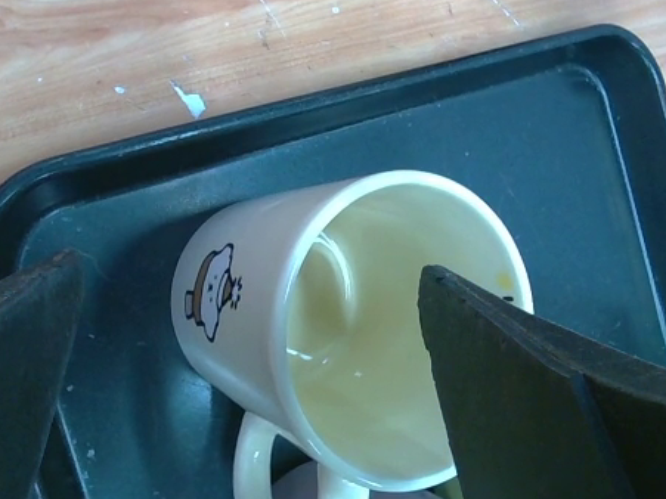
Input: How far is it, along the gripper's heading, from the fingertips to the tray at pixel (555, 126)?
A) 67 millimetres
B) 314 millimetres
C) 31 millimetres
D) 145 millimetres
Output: D
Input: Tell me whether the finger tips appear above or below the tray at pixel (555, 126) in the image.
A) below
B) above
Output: A
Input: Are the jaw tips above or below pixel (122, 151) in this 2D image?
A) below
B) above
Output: A
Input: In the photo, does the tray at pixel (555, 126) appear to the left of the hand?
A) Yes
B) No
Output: B
